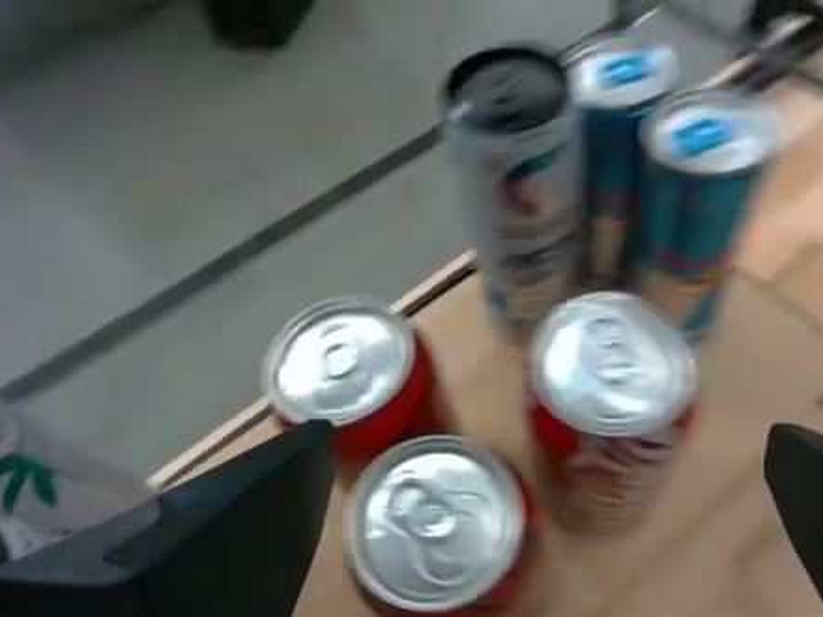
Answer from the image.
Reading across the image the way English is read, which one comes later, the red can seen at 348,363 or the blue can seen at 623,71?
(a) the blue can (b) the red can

a

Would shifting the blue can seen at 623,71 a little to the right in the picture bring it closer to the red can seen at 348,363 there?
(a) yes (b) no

b

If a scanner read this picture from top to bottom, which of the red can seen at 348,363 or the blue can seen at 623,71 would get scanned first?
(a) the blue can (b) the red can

a

